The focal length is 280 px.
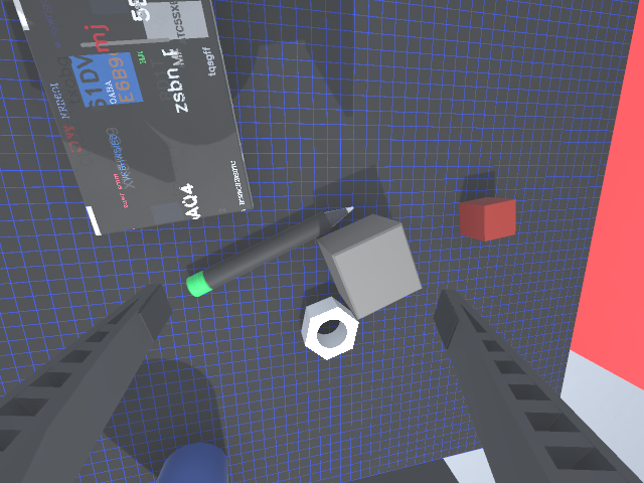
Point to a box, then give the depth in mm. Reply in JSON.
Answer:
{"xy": [140, 108], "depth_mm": 153}

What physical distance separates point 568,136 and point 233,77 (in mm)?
280

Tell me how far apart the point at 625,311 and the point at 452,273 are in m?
0.38

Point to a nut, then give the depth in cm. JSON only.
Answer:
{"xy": [331, 339], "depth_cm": 23.1}

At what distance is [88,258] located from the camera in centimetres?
18.8

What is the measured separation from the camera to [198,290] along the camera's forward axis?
194mm

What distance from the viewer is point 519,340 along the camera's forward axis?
0.29m

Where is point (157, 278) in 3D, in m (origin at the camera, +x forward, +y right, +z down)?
(0.201, -0.116, 0.026)

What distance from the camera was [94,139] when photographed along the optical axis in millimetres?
152

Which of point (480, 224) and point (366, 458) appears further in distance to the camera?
point (366, 458)

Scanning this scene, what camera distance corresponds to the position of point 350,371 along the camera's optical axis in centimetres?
25.3

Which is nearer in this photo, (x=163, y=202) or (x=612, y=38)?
(x=163, y=202)

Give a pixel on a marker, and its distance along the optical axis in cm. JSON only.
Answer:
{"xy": [264, 252], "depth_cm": 19.8}

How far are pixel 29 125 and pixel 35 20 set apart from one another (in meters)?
0.06

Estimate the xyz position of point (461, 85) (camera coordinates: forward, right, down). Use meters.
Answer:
(0.218, 0.107, -0.120)

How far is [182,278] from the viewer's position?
0.20 metres

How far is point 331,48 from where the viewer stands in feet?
0.63

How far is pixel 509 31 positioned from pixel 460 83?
5.4 cm

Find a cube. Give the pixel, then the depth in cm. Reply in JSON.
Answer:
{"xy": [370, 264], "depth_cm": 18.0}

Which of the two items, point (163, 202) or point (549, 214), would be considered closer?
point (163, 202)

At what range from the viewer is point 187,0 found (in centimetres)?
14.8
